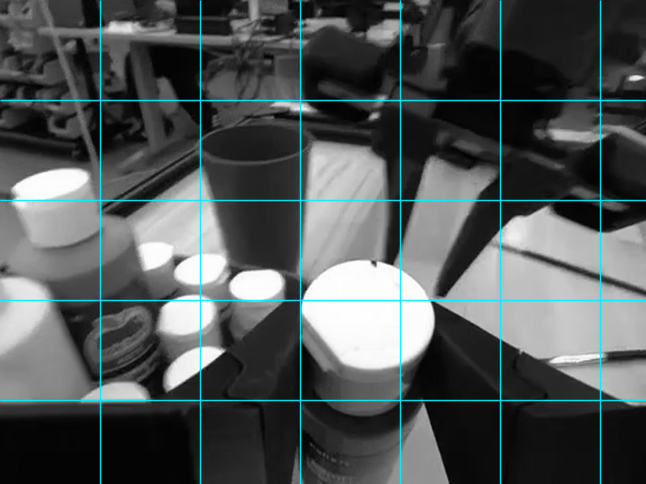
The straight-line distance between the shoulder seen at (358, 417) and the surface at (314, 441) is 17 millimetres.
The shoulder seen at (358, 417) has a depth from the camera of 99 millimetres.
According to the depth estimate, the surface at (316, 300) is 96 millimetres from the camera.
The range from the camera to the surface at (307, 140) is 333 millimetres.
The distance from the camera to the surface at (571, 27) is 157 millimetres.
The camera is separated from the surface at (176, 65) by 2693 millimetres.
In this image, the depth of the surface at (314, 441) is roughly 108 millimetres.
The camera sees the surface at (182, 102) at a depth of 2904 millimetres.
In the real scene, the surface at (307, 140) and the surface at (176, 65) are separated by 2721 millimetres, point to point.
